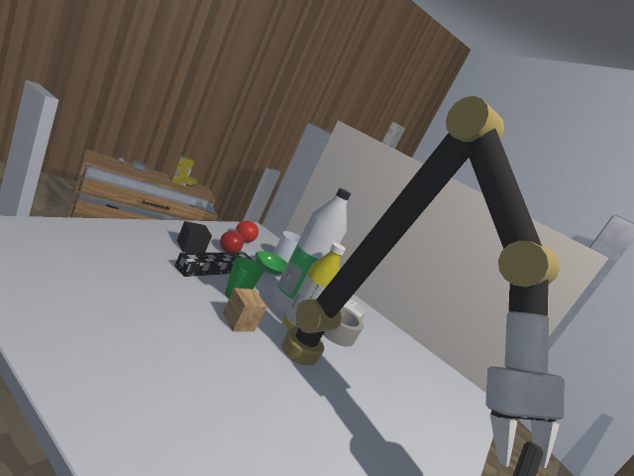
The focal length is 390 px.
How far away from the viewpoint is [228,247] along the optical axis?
3.412ft

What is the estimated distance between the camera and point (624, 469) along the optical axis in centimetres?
164.0

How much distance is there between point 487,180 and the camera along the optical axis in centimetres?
57.1

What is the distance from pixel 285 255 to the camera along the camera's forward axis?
44.88 inches

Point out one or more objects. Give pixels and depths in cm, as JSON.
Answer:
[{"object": "block", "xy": [244, 309], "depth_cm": 75.0}, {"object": "box", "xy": [207, 263], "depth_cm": 88.9}, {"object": "bottle", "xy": [312, 247], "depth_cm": 87.0}]

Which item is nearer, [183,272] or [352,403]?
[352,403]

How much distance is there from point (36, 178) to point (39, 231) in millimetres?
1611

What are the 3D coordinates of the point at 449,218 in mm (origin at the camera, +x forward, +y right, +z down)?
(1264, 425, -62)

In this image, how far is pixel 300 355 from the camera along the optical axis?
0.757 metres

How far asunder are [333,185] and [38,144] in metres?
1.570

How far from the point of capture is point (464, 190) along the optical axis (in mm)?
1238

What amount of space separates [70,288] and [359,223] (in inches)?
37.93

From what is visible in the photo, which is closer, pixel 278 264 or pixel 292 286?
pixel 292 286

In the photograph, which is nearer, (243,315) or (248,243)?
(243,315)

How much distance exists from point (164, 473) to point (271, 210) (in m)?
1.956

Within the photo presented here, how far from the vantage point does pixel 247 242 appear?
1177 millimetres

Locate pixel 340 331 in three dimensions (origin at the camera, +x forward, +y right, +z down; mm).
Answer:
(888, 53, 212)

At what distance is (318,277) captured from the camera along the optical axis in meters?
0.820
